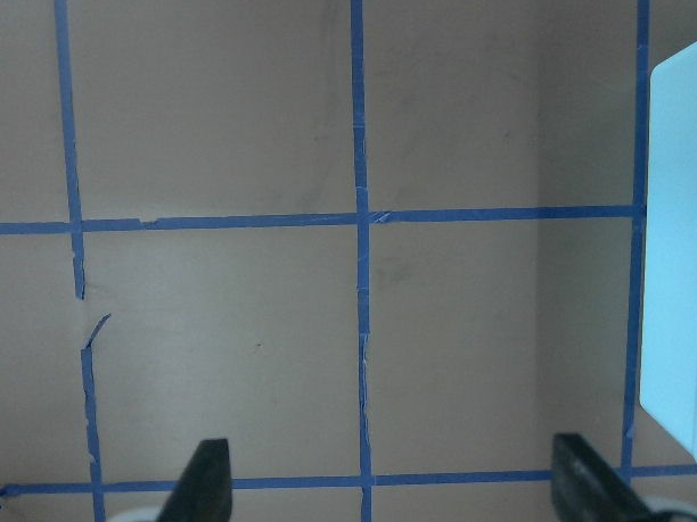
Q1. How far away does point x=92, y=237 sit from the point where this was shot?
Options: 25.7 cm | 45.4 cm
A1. 45.4 cm

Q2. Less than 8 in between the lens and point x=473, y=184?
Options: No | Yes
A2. No

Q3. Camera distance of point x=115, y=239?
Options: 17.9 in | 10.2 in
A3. 17.9 in

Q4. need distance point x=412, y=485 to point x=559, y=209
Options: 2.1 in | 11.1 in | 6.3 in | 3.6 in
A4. 11.1 in

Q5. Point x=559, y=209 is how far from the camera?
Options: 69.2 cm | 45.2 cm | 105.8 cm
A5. 45.2 cm

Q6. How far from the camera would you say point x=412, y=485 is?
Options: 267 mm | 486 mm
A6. 486 mm

